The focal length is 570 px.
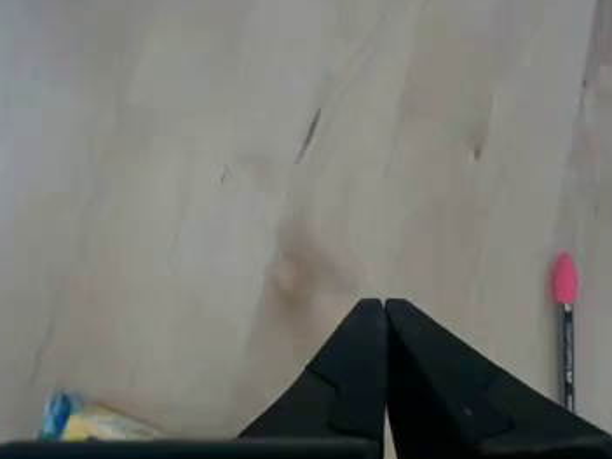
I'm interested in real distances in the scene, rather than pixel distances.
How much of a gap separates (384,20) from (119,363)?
225 millimetres

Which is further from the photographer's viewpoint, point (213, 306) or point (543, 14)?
point (543, 14)

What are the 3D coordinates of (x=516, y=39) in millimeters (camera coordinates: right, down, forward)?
(117, -105, 309)

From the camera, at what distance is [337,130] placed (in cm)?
29.6

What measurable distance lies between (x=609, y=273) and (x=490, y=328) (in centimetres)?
7.1

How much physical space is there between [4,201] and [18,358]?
0.078 meters

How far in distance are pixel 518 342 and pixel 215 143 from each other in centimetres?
18.5

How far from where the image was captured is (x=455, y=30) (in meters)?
0.308

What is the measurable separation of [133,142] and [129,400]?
0.420ft

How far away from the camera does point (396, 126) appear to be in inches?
11.73

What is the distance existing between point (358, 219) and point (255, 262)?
2.23 inches

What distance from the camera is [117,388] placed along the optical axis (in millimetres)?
272

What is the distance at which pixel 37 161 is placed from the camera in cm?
28.9

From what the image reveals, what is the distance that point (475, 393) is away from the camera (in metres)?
0.068

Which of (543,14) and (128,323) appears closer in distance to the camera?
(128,323)

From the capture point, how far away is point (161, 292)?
0.919ft

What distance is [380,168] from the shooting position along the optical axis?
294 millimetres

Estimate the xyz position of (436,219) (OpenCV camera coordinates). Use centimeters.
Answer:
(6.8, -0.5, 29.0)

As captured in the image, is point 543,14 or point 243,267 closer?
point 243,267

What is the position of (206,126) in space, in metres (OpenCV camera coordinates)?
(-0.051, -0.053, 0.294)

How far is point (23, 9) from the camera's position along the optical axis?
0.989 ft
